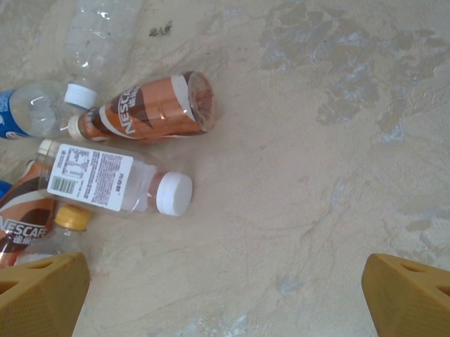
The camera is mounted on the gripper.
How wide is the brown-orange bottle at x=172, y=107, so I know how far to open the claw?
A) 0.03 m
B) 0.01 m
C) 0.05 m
C
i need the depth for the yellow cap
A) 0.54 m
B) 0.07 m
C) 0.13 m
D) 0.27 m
D
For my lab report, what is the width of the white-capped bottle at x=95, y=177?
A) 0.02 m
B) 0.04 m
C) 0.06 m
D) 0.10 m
C
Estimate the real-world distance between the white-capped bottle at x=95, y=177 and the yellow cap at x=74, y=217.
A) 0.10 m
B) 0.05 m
B
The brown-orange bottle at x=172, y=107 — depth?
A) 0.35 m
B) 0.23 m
B
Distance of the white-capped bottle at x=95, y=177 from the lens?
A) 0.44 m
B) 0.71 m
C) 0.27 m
C
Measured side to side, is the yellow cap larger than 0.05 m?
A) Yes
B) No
B
